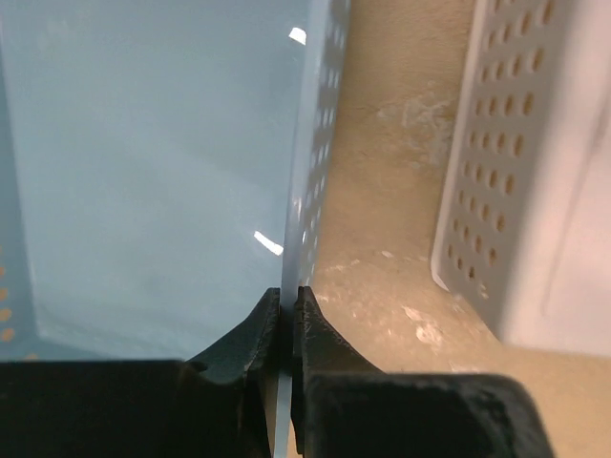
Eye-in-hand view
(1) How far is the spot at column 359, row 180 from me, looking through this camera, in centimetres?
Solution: approx. 20.8 centimetres
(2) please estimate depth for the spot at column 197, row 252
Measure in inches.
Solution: approx. 9.0 inches
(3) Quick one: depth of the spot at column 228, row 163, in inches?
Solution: approx. 8.2 inches
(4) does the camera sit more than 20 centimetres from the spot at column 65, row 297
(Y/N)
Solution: Y
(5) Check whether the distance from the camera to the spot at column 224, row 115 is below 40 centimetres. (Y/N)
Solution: Y
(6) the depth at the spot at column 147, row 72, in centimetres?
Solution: approx. 20.1 centimetres
